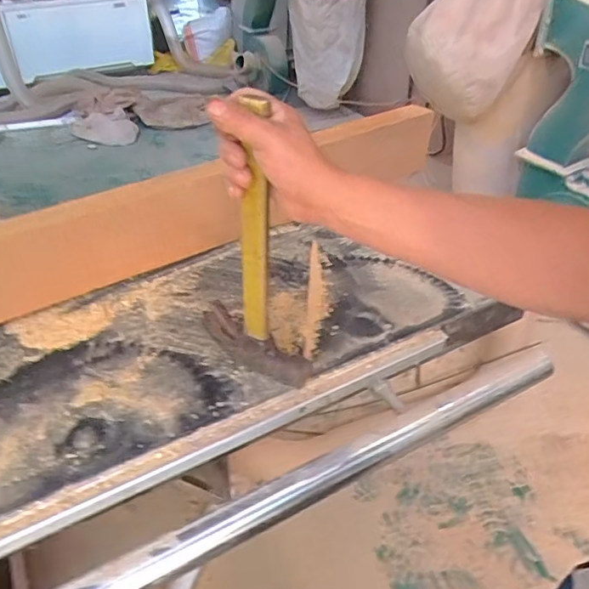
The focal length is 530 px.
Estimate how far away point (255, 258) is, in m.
0.532
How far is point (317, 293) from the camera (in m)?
0.737
